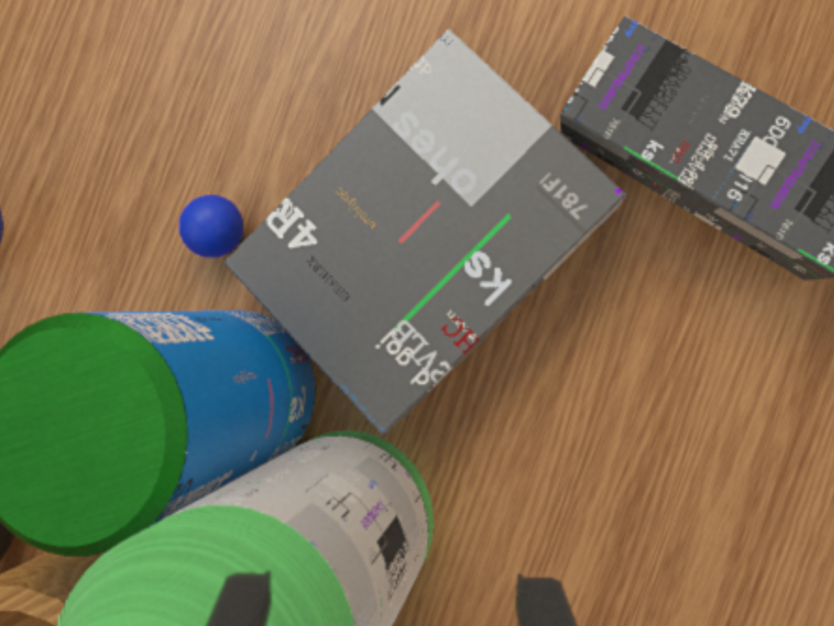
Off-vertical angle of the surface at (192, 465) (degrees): 1°
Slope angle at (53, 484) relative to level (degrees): 0°
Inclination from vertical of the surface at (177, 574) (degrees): 28°
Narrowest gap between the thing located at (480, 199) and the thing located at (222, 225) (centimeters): 1.0 cm
